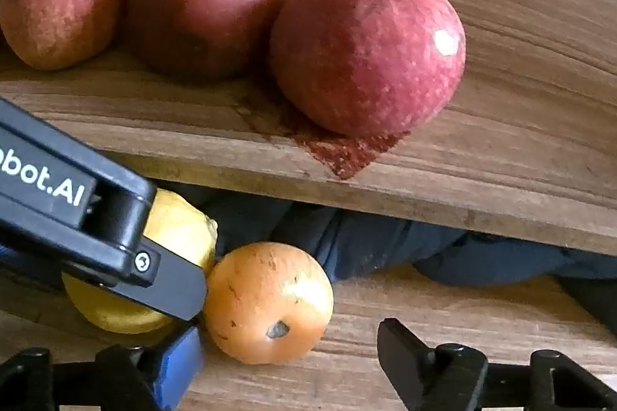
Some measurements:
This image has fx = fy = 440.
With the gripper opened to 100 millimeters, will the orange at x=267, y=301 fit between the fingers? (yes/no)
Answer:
yes
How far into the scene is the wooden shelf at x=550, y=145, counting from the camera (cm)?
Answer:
16.9 centimeters
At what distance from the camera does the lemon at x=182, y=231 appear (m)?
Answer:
0.149 meters
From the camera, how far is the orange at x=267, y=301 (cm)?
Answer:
14.4 centimeters
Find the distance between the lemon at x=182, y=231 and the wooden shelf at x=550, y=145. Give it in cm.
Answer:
15.7 centimeters
